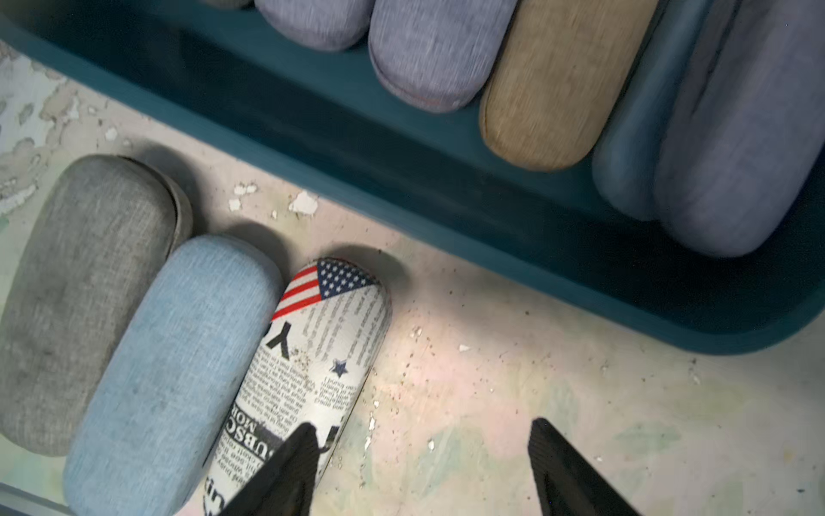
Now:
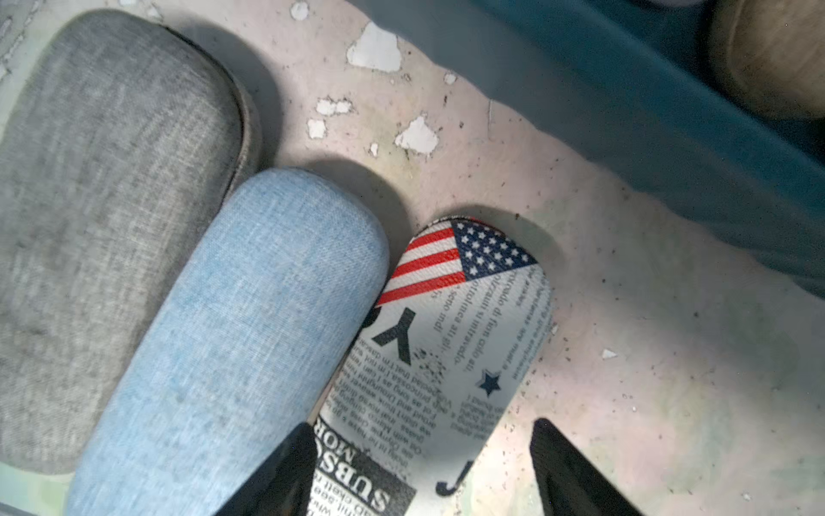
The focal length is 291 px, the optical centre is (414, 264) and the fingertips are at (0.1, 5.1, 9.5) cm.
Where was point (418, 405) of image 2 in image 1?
[294, 388]
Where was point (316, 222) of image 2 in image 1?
[221, 269]
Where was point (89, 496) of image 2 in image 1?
[78, 463]
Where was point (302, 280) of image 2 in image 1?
[211, 307]
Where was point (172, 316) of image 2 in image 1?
[131, 337]
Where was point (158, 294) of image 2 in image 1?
[123, 323]
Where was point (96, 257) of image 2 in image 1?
[83, 302]
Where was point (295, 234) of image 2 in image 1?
[206, 278]
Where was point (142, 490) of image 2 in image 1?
[111, 457]
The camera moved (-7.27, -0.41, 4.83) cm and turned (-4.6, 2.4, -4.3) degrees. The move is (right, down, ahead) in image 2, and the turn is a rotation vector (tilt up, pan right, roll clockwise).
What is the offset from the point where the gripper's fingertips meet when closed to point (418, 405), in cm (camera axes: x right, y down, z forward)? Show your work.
Same point in image 1: (294, 388)
Lens distortion: small
Corrected for the turn = (294, 388) rotated by (4.6, -2.4, 4.3) degrees = (275, 354)
Parallax in x = 275 - 418 = -143 px
Pixels from centre = 275 - 414 = -139 px
Depth = (focal length · move right - pixels from centre · move ahead) / parallax = (291 · (-7.27) - (-139) · 4.83) / (-143) = (-2115.57 - (-671.37)) / (-143) = -1444.2 / (-143) = 10.1 cm
Right of the camera ≈ 0.1 cm
Down from the camera ≈ 4.6 cm
Offset = (right, down, depth) - fingertips = (0.1, 4.6, 10.1) - (0.1, 5.1, 9.5) = (0.0, -0.5, 0.6) cm
Between the fingers? maybe
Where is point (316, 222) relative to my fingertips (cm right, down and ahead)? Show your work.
Same point in image 1: (221, 269)
Lens distortion: small
Corrected for the turn = (221, 269) rotated by (4.6, -2.4, 4.3) degrees = (203, 230)
Parallax in x = 203 - 316 = -113 px
Pixels from centre = 203 - 414 = -211 px
Depth = (focal length · move right - pixels from centre · move ahead) / parallax = (291 · (-7.27) - (-211) · 4.83) / (-113) = (-2115.57 - (-1019.13)) / (-113) = -1096.44 / (-113) = 9.7 cm
Right of the camera = (x - centre x) · depth / focal length = (316 - 414) · 9.7 / 291 = -3.3 cm
Down from the camera = (y - centre y) · depth / focal length = (222 - 264) · 9.7 / 291 = -1.4 cm
Offset = (right, down, depth) - fingertips = (-3.3, -1.4, 9.7) - (0.1, 5.1, 9.5) = (-3.4, -6.5, 0.2) cm
Between the fingers? no
